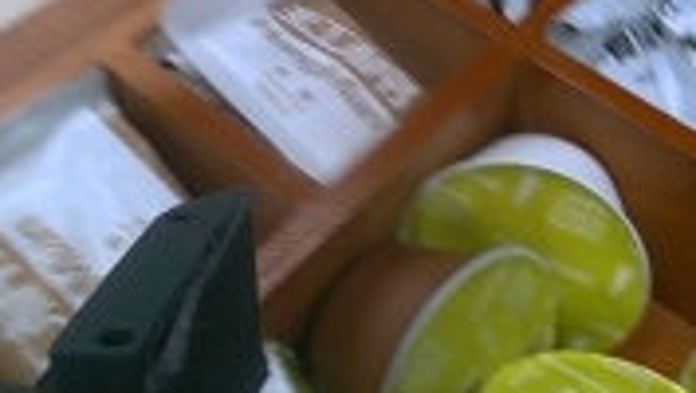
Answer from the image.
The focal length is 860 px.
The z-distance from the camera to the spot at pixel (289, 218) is 6.3 inches.
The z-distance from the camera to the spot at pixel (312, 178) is 6.9 inches.
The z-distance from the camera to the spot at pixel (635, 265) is 6.6 inches.
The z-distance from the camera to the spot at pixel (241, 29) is 7.6 inches.
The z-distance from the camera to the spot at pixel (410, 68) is 8.1 inches.
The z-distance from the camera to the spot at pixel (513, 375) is 6.3 inches.
